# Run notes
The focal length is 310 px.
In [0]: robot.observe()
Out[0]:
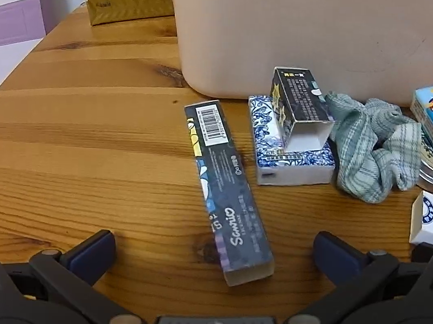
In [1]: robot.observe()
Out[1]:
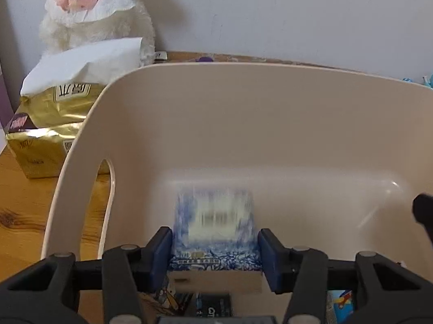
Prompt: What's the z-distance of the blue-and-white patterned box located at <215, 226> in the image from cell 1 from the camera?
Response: 14.8 centimeters.

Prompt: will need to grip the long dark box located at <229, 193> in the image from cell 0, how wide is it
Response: Approximately 2.4 centimeters.

